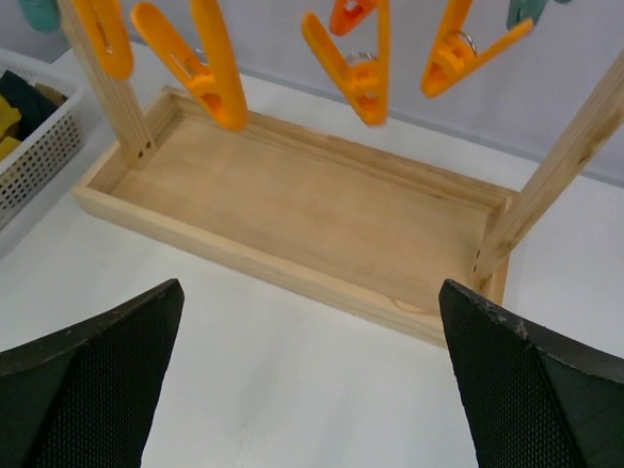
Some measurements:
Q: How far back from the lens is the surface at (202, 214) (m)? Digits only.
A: 0.599
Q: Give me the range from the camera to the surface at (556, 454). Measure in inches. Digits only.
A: 3.1
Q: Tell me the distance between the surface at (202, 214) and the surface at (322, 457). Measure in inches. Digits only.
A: 13.8
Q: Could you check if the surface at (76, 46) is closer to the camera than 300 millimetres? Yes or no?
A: No.
